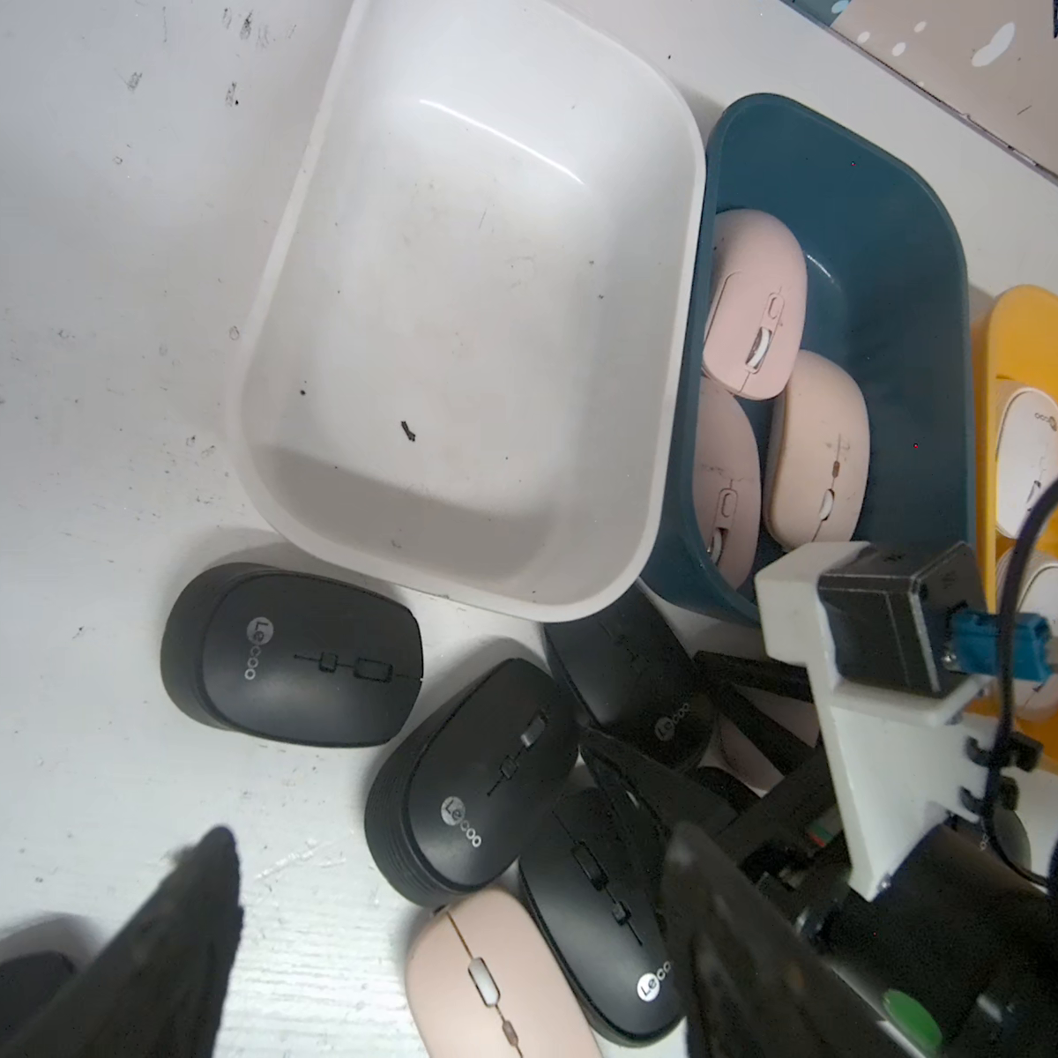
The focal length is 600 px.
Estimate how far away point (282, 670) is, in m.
0.211
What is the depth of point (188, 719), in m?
0.226
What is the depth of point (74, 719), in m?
0.215
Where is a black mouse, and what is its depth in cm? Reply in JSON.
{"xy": [466, 784], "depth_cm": 22.5}
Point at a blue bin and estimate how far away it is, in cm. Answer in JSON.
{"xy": [790, 167], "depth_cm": 31.2}
